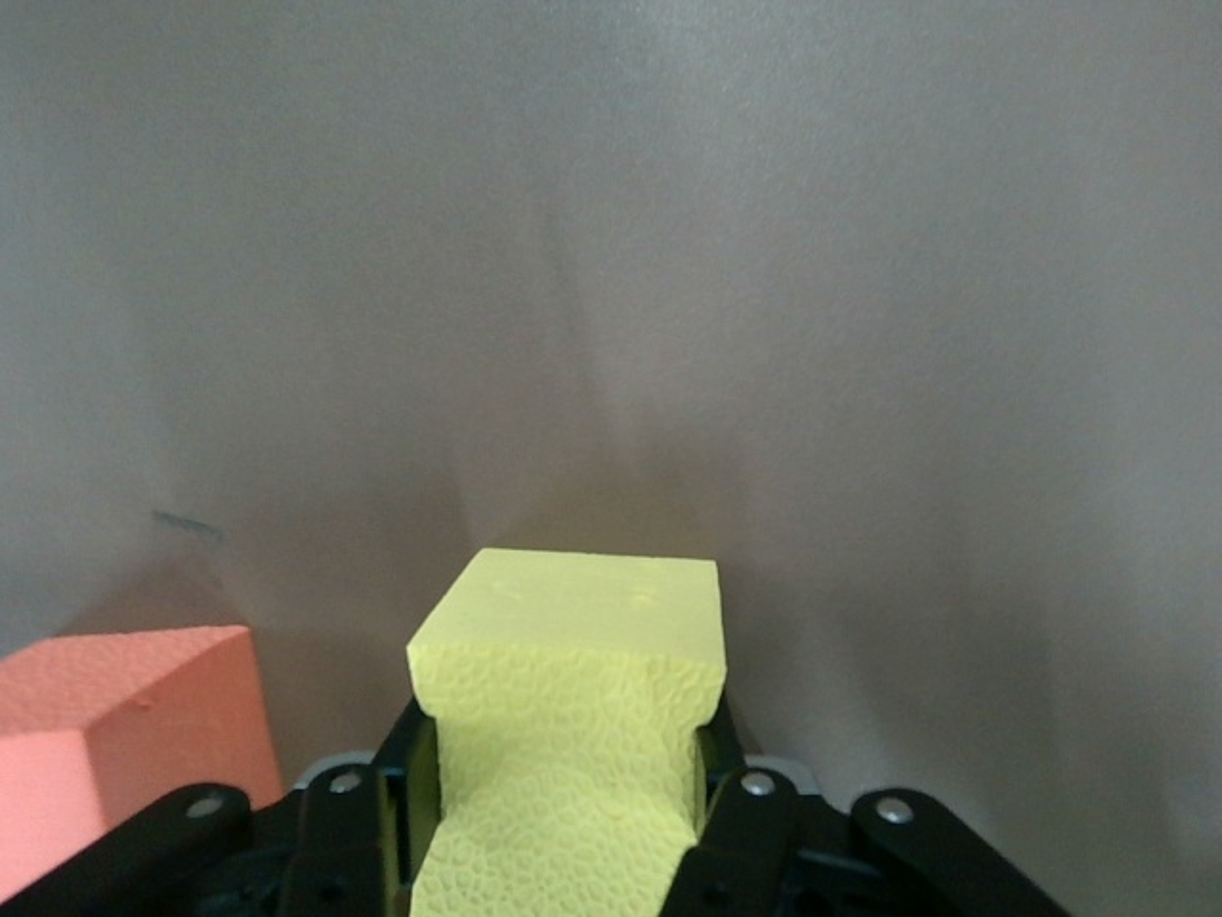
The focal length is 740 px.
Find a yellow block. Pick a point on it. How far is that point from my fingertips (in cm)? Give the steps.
Where the fingertips would meet: pixel (570, 746), depth: about 16.4 cm
Yellow block: pixel (569, 669), depth: about 13.2 cm
Ahead = object depth - fingertip depth = 13.2 - 16.4 = -3.2 cm
Right of the fingertips: about 0.2 cm
Down from the fingertips: about -2.6 cm
Straight-line distance = sqrt(ahead^2 + right^2 + down^2) = sqrt((-3.2)^2 + 0.2^2 + (-2.6)^2) = 4.1 cm
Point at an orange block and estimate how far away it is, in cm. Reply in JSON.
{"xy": [117, 721], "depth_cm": 15.3}
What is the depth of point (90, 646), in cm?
19.5
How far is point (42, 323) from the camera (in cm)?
19.1
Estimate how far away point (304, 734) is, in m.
0.205
